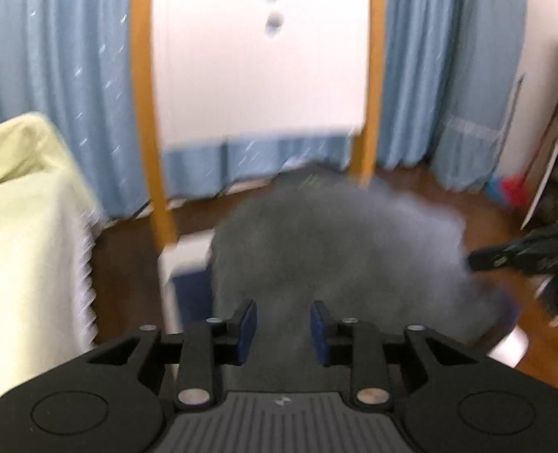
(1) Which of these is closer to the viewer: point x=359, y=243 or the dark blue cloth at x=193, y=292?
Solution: point x=359, y=243
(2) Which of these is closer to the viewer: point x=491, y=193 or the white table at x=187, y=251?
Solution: the white table at x=187, y=251
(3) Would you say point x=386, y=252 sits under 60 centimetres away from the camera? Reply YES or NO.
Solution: YES
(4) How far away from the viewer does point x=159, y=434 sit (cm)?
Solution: 4.7 centimetres
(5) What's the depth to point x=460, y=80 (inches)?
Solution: 53.7 inches
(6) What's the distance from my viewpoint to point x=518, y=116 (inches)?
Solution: 53.4 inches
